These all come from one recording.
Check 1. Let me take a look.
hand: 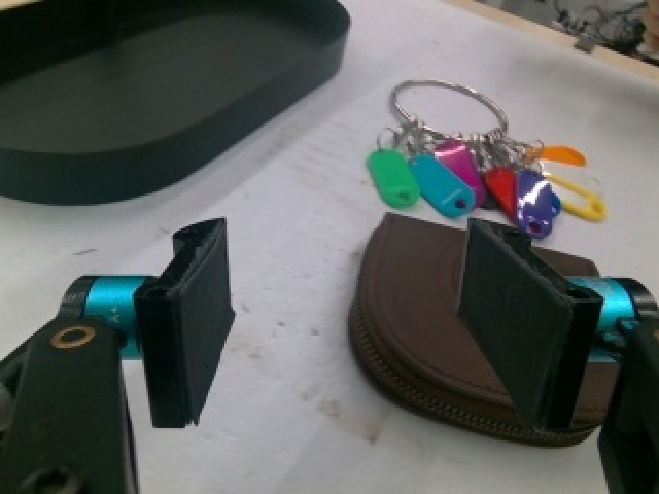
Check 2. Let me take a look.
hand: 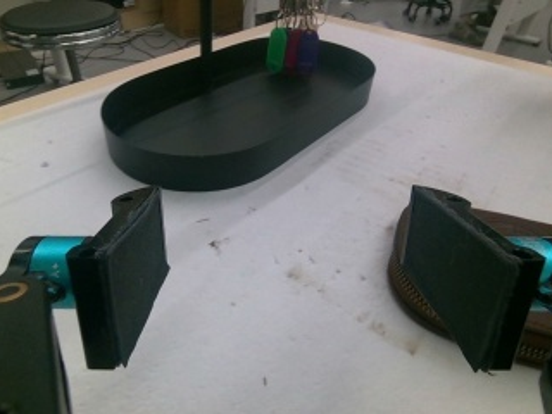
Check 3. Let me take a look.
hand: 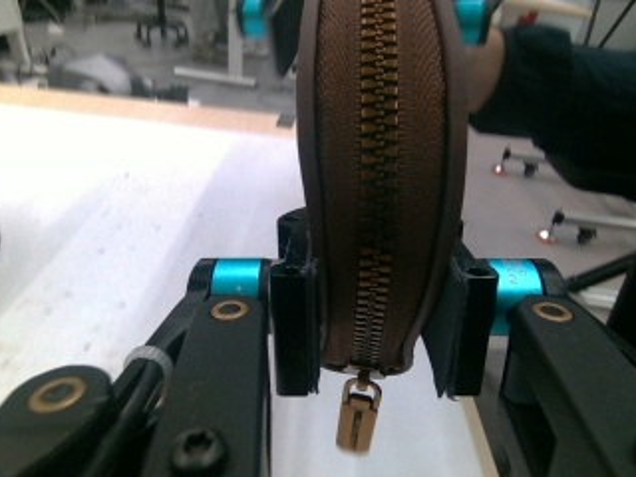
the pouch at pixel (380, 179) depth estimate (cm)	7.4
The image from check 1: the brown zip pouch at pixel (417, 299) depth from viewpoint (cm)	17.0
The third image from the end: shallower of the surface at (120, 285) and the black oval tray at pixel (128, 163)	surface at (120, 285)
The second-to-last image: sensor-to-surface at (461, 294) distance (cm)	8.2
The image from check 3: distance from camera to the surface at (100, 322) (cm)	24.2
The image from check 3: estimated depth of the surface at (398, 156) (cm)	7.3
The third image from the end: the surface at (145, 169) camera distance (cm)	20.5
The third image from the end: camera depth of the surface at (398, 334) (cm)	15.8
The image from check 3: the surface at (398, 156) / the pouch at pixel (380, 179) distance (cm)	0.5
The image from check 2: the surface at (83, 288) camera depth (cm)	6.8
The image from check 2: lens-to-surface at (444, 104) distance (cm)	40.3
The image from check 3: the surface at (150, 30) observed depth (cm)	324.7
